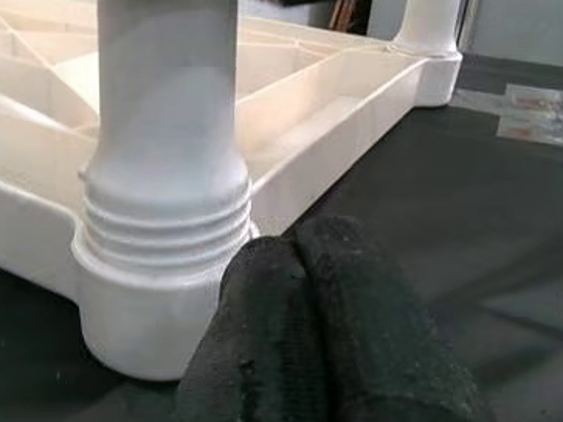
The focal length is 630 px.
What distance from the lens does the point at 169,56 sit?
5.61 inches

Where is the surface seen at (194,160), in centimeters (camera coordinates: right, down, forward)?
(-2.2, -1.3, 16.1)

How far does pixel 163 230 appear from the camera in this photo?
0.543 feet

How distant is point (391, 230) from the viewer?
1.038 feet

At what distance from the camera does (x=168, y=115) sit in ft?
0.498

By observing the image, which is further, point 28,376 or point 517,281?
point 517,281

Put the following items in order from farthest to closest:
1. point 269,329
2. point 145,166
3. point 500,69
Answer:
point 500,69
point 145,166
point 269,329

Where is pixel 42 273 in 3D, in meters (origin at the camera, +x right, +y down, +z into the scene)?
(-0.082, 0.021, 0.217)

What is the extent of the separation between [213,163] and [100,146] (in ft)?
0.099

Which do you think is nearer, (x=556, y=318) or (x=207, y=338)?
(x=207, y=338)

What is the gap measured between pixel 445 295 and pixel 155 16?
0.596ft

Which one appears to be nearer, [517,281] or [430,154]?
[517,281]

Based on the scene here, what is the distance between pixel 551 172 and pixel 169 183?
323mm

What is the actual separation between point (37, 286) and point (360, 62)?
31.7 cm

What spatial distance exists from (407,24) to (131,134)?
15.23 inches

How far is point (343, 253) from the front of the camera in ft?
0.270

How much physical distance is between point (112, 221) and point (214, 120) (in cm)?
3.8

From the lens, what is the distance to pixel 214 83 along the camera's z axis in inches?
6.04

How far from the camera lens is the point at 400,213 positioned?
334mm

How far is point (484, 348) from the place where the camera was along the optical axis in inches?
9.36

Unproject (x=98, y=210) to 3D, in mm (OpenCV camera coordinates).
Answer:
(-49, 0, 168)

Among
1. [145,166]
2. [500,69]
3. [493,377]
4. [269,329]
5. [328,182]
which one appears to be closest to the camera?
[269,329]

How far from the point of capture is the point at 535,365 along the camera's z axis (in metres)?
0.232
